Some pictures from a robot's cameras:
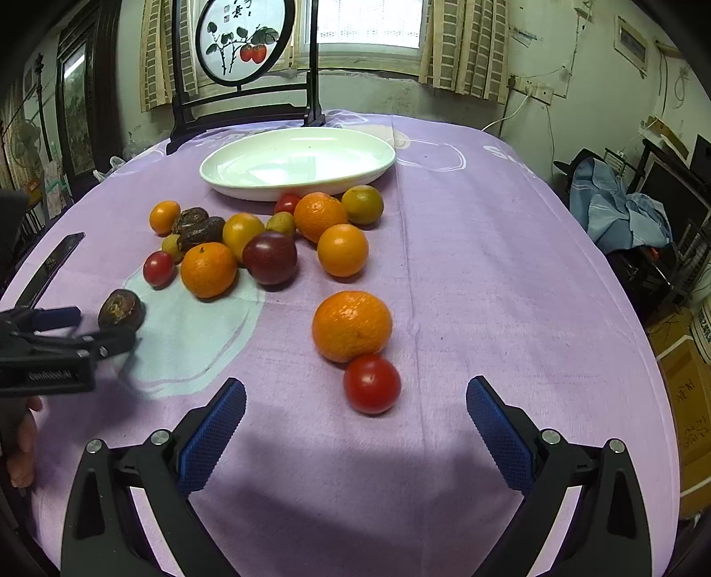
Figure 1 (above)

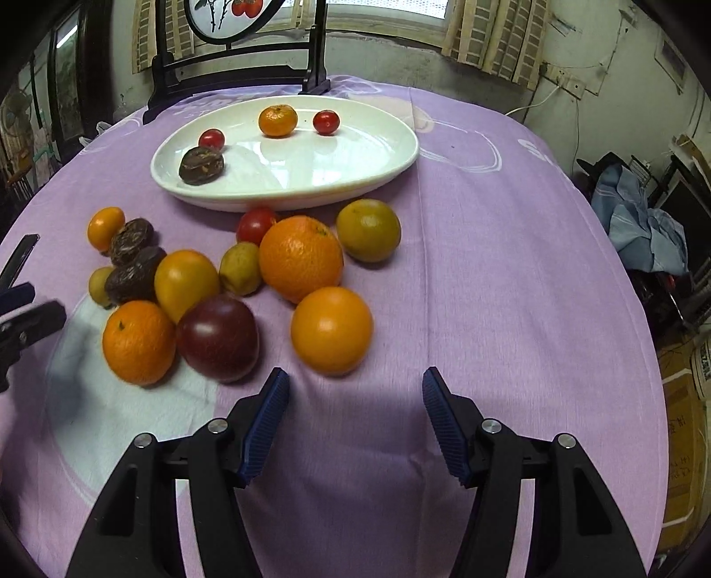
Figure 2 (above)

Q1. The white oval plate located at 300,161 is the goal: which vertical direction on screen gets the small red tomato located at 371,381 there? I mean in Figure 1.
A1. Up

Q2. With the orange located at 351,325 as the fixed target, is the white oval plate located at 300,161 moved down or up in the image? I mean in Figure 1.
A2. Down

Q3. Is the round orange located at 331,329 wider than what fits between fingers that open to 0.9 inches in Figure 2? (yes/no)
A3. Yes

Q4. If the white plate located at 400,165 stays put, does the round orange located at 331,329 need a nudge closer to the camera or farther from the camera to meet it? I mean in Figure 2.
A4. Farther

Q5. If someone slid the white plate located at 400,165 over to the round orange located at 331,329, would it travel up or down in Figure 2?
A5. Down

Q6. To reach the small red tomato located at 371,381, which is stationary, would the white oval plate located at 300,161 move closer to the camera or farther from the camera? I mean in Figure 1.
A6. Closer

